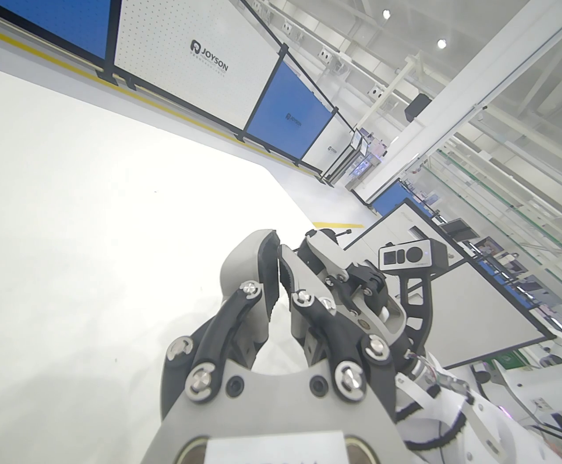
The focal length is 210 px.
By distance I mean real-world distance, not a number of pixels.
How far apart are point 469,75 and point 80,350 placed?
14.424 ft

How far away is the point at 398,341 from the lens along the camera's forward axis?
17.8cm

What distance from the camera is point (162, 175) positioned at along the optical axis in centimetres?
33.3

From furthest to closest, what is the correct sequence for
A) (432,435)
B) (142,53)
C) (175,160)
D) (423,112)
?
(423,112), (142,53), (175,160), (432,435)

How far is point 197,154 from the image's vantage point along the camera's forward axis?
45.3 cm

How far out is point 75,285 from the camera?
16.7 centimetres

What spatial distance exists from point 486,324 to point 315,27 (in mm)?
6692

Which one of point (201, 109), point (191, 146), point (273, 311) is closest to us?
point (273, 311)

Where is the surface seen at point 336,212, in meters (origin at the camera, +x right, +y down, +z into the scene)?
(0.782, -0.271, 2.823)

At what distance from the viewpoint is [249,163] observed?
0.619m

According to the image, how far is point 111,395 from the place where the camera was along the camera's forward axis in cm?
13.4

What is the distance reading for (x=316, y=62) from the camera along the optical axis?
4.881 m

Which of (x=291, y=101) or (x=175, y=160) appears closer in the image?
(x=175, y=160)

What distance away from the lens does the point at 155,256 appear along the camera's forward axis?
232mm

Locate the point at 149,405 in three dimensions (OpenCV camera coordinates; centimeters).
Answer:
(-10.2, 13.5, 14.2)

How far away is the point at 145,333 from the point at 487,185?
591.8 centimetres

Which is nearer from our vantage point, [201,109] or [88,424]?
[88,424]

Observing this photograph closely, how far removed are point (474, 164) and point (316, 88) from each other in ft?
12.942

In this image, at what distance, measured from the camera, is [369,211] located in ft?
12.559

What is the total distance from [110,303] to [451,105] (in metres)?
4.310

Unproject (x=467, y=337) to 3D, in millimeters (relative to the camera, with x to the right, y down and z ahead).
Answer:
(745, 421, 765)

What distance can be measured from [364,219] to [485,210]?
2986 mm

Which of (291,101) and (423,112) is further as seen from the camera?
(423,112)
